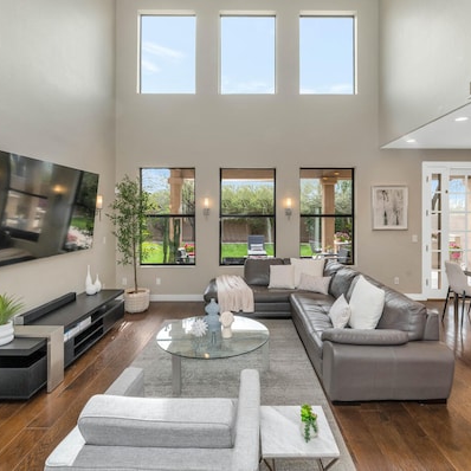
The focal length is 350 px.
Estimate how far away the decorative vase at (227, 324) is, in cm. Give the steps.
Endpoints: (228, 311), (224, 337)
Actual span ~ 26.3 cm
Span in the image = sqrt((228 - 224)**2 + (337 - 311)**2) = 26 px
Distance from the camera = focal length * actual span / span in the image = 350 * 26.3 / 26 = 354.0 cm
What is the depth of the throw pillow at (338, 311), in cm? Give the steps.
Endpoints: (340, 295), (340, 328)
Actual span ~ 34.2 cm
Span in the image = 328 - 295 = 33 px
Distance from the camera = focal length * actual span / span in the image = 350 * 34.2 / 33 = 362.7 cm
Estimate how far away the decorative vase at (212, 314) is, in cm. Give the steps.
Endpoints: (211, 298), (214, 331)
Actual span ~ 32.6 cm
Span in the image = sqrt((214 - 211)**2 + (331 - 298)**2) = 33 px
Distance from the camera = focal length * actual span / span in the image = 350 * 32.6 / 33 = 345.8 cm
